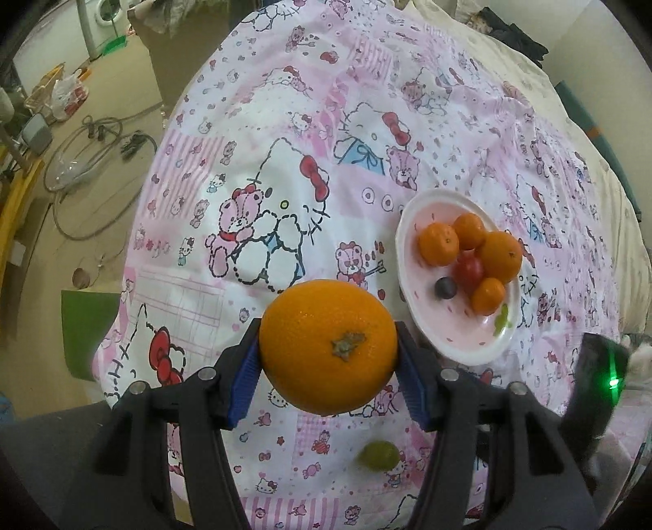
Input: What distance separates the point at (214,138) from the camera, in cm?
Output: About 23.0 centimeters.
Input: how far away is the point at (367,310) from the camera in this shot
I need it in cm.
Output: About 9.9 centimeters.
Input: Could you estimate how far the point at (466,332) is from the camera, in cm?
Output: About 23.6 centimeters.
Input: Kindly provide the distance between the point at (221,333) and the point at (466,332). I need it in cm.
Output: About 24.0 centimeters.
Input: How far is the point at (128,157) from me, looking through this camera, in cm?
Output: About 69.0 centimeters.
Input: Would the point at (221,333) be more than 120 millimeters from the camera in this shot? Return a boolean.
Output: True
